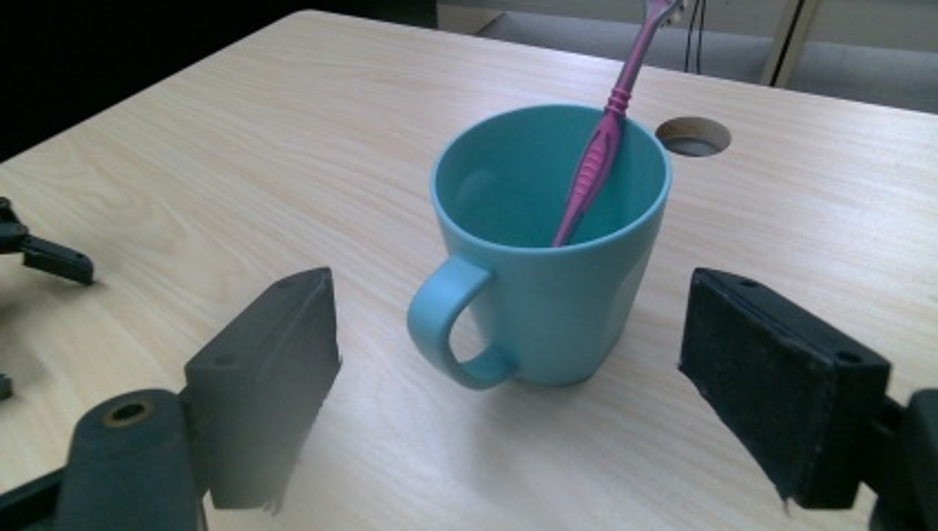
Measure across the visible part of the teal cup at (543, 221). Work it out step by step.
Actual size ~ 11.9 cm
Opposite edges: (516, 378), (564, 107)
Size in the image = sqrt((564 - 516)**2 + (378 - 107)**2) = 275 px
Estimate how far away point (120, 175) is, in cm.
41.9
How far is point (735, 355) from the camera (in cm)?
8.3
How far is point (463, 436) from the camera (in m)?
0.216
